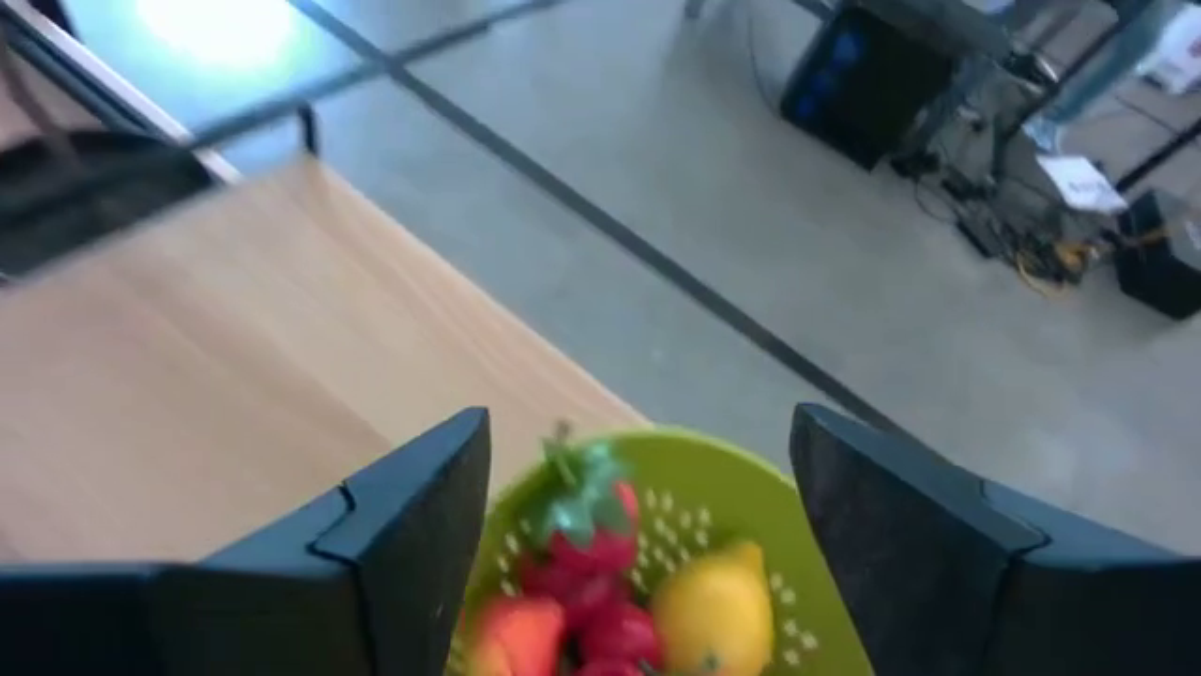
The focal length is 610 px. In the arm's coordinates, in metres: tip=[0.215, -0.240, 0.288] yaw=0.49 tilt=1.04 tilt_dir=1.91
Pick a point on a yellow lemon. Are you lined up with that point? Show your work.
Yellow lemon: at (714, 611)
Where the gripper would land if lowered vertically: (548, 592)
Gap right in the image ≈ 0.056 m
Gap up in the image ≈ -0.001 m
Image right, in the arm's axes = (cos(yaw), sin(yaw)) = (cos(0.49), sin(0.49)) = (0.882, 0.471)
Image up, in the arm's axes = (-sin(yaw), cos(yaw)) = (-0.471, 0.882)
Move = gap right · image right + gap up · image up = 0.056 · (0.882, 0.471) + (-0.001) · (-0.471, 0.882) = (0.050, 0.025) m
Goal = tip + move = (0.215, -0.240) + (0.050, 0.025) = (0.265, -0.215) m
Distance to move = √(0.050² + 0.025²) = 0.056 m
Lined up (within 0.02 m)? 0.056 ≥ 0.02, so no
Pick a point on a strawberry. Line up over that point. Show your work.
Strawberry: at (582, 526)
Where the gripper would land if lowered vertically: (548, 592)
Gap right in the image ≈ 0.004 m
Gap up in the image ≈ 0.012 m
Image right, in the arm's axes = (cos(yaw), sin(yaw)) = (cos(0.49), sin(0.49)) = (0.882, 0.471)
Image up, in the arm's axes = (-sin(yaw), cos(yaw)) = (-0.471, 0.882)
Move = gap right · image right + gap up · image up = 0.004 · (0.882, 0.471) + 0.012 · (-0.471, 0.882) = (-0.002, 0.012) m
Goal = tip + move = (0.215, -0.240) + (-0.002, 0.012) = (0.213, -0.228) m
Distance to move = √((-0.002)² + 0.012²) = 0.012 m
Lined up before the move (within 0.02 m)? 0.012 < 0.02, so yes
